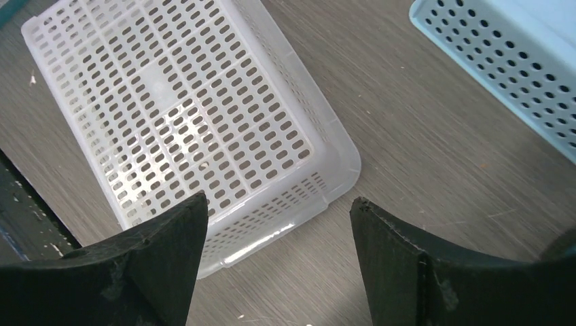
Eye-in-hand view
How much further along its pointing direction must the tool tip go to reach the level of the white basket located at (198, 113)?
Looks like 11.9 cm.

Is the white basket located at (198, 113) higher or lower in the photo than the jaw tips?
In the photo, the white basket located at (198, 113) appears higher than the jaw tips.

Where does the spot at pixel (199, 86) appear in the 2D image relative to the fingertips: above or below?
In the 2D image, the spot at pixel (199, 86) is above the fingertips.

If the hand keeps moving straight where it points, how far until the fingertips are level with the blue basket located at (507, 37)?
17.1 cm.

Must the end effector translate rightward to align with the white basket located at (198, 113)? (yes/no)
no

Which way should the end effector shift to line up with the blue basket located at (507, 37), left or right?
right

